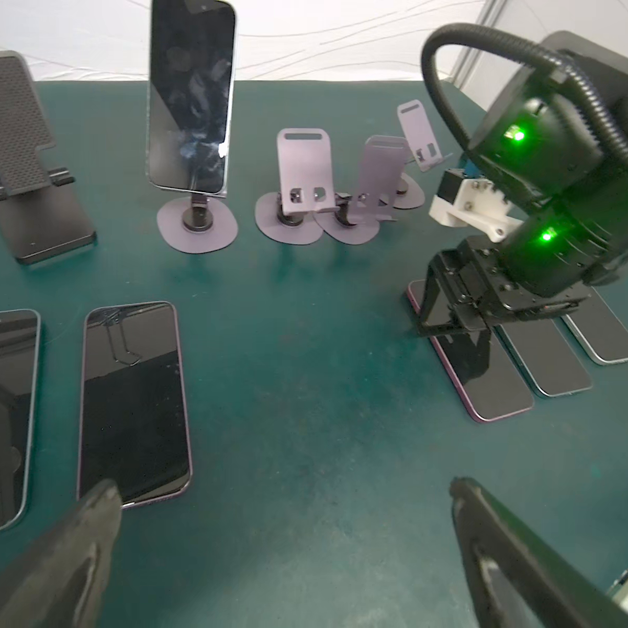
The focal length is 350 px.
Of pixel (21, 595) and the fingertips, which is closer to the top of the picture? the fingertips
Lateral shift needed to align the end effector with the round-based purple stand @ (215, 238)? left: 6.8 cm
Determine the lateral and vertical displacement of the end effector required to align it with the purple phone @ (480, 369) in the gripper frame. right: 19.7 cm; down: 12.3 cm
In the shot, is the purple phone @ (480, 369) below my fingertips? no
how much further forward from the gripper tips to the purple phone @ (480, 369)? 21.8 cm
